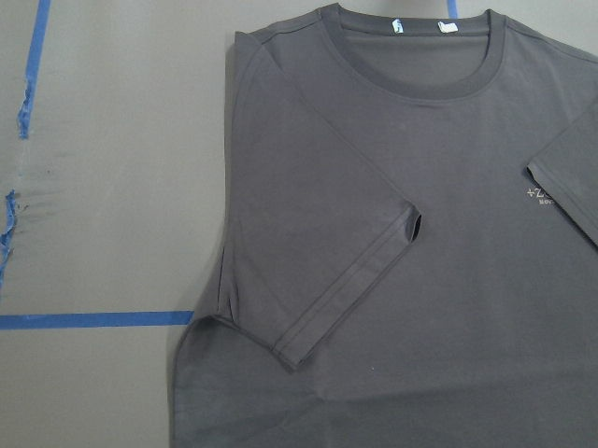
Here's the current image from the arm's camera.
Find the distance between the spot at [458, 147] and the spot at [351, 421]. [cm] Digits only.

26.3

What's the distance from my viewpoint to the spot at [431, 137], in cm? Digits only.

41.2

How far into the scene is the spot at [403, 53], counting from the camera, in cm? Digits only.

43.9

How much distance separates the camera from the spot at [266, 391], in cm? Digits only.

31.7

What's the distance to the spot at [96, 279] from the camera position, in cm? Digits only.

32.3

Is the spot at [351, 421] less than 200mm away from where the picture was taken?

no

